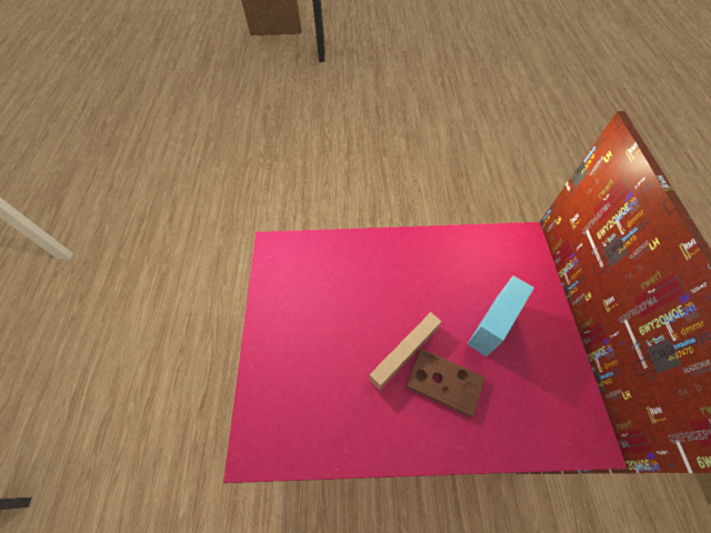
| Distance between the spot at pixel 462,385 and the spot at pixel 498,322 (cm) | 19 |
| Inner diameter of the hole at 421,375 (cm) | 3 |
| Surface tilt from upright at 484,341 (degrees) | 0 |
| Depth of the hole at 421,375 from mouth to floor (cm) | 2 |
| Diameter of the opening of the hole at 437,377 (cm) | 3 |
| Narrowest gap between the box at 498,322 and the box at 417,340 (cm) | 9 |
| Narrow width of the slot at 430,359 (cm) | 2 |
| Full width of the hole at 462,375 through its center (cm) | 3 |
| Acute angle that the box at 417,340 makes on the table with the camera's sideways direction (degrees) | 45 |
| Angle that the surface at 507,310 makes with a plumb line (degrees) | 90 |
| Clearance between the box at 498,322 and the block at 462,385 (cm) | 6 |
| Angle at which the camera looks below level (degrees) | 60 |
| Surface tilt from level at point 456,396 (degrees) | 0 |
